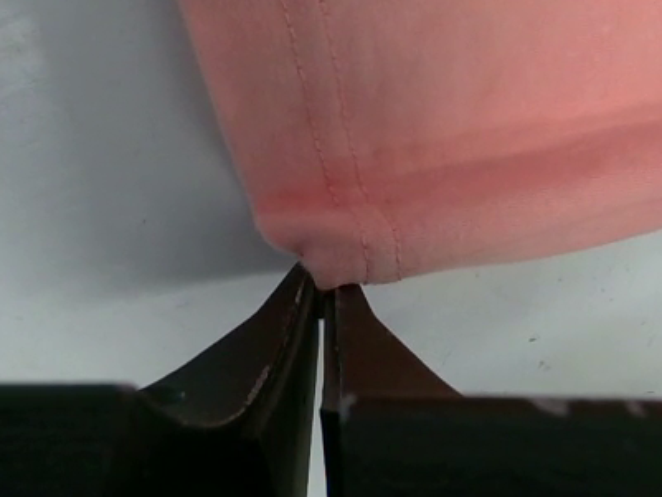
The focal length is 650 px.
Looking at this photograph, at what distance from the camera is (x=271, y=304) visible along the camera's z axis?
0.376 feet

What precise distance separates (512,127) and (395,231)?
35 millimetres

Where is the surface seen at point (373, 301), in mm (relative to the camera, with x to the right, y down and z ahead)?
(11, 14, 172)

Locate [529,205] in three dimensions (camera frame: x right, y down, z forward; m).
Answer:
(0.046, -0.010, 0.150)

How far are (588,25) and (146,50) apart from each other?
8.7 cm

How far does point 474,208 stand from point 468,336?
0.194 ft

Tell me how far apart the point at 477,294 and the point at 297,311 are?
3.33 inches

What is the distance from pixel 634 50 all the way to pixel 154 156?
0.338ft

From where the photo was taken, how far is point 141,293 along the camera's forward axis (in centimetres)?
14.9

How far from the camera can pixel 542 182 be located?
0.148 metres

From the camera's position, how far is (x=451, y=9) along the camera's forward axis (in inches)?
4.61

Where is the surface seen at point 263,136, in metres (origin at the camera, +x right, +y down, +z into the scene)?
(-0.013, -0.022, 0.127)

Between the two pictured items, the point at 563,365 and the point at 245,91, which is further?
the point at 563,365

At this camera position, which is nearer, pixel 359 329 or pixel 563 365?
pixel 359 329

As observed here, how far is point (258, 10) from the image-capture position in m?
0.109

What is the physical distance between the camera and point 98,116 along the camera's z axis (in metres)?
0.117

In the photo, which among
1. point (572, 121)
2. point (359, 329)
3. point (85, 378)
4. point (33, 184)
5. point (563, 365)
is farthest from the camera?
point (563, 365)

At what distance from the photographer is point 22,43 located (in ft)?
0.343

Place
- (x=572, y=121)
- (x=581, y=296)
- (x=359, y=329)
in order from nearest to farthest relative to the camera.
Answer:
(x=359, y=329) → (x=572, y=121) → (x=581, y=296)

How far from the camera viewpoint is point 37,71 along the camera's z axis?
0.355ft

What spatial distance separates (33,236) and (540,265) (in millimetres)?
128

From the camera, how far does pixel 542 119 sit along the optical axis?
141 millimetres

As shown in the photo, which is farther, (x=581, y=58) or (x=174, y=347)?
(x=174, y=347)
